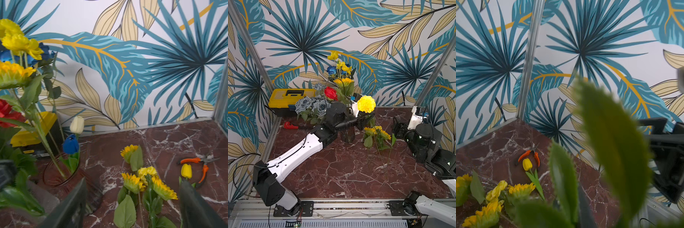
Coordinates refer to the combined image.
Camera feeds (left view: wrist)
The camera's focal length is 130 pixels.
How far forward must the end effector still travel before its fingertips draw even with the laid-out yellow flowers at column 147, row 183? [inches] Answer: 9.4 inches
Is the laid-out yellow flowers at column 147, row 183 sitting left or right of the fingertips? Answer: right
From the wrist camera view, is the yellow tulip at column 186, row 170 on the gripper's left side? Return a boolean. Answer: false
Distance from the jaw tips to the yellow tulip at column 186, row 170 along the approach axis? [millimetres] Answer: 267 millimetres
